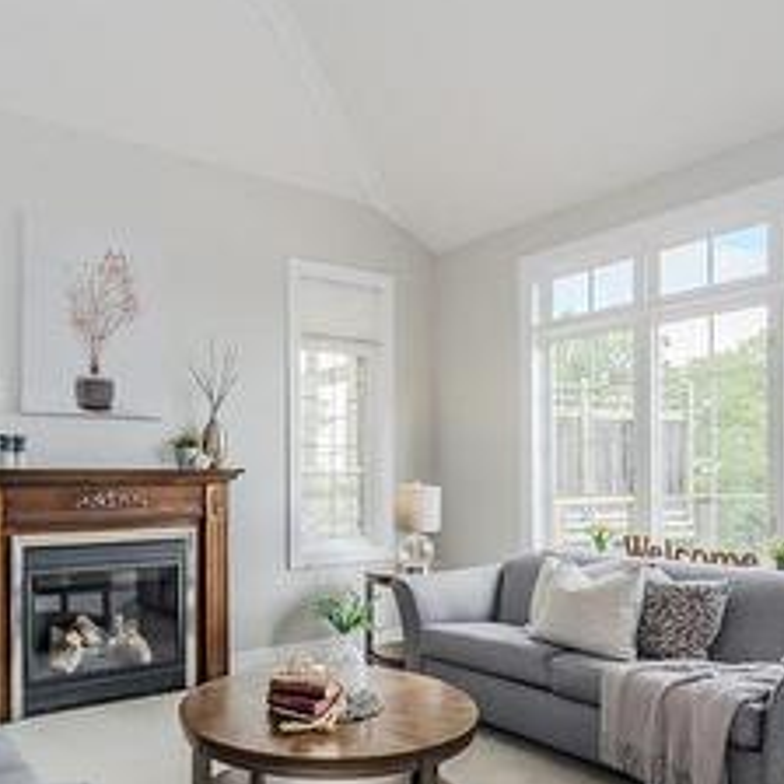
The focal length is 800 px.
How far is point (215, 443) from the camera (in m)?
4.672
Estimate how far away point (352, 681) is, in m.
2.703
